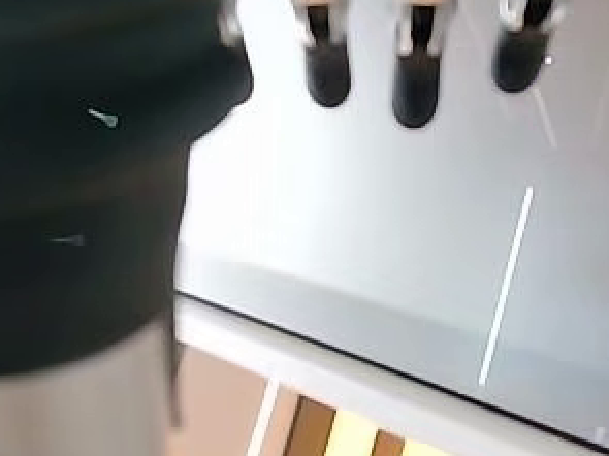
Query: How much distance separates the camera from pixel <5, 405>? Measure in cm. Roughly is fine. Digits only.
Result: 7
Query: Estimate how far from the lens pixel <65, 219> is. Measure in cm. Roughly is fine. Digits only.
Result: 6
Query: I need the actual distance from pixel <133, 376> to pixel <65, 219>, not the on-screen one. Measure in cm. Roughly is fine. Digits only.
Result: 2
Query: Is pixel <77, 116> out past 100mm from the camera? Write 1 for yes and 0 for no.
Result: 0
